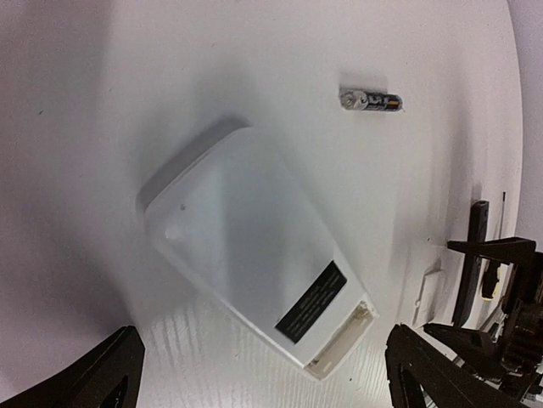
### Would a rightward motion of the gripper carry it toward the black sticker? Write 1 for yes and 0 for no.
1

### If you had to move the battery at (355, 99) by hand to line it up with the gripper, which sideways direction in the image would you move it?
left

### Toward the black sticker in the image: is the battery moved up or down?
down

